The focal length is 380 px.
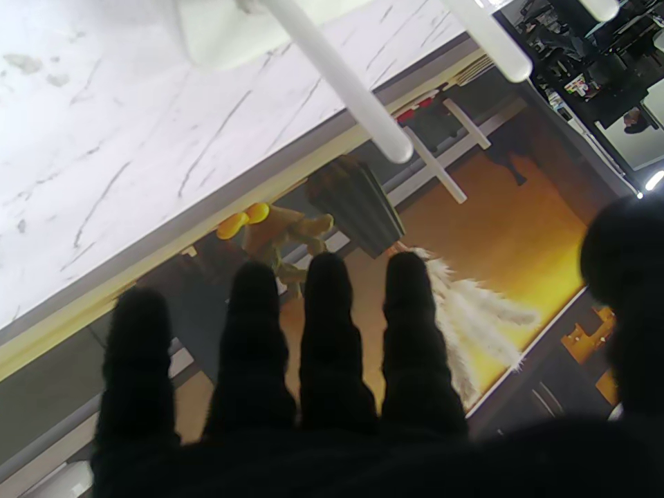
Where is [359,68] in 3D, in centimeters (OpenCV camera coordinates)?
(2.5, -16.2, 33.8)

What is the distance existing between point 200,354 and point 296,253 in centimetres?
21.1

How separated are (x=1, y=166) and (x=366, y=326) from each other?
0.529 meters

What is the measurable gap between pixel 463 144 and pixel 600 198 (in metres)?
0.334

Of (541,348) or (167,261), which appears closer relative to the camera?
(167,261)

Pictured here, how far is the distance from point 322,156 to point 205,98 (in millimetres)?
421

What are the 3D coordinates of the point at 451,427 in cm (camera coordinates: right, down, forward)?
(3.2, 4.8, 9.9)

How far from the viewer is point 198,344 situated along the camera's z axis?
57.3 centimetres

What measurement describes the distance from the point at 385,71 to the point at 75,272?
0.343 m

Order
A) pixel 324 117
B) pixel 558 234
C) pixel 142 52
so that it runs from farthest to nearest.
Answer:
pixel 558 234, pixel 324 117, pixel 142 52

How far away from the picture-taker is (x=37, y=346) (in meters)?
0.492

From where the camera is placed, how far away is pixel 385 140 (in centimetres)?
13.9

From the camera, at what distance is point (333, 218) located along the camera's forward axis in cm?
65.6

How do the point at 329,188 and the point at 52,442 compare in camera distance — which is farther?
the point at 329,188

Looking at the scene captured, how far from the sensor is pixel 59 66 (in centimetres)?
16.3

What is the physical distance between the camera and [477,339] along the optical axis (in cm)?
68.2

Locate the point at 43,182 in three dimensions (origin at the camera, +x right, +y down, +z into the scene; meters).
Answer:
(-0.162, -0.038, 0.216)

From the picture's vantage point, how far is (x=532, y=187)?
0.771 m

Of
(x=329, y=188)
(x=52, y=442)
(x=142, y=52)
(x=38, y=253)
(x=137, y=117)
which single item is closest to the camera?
(x=142, y=52)

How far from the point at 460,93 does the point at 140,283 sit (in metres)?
0.707

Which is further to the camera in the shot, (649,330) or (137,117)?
(137,117)

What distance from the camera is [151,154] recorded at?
0.846 ft

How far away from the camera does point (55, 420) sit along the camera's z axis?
1.654 ft
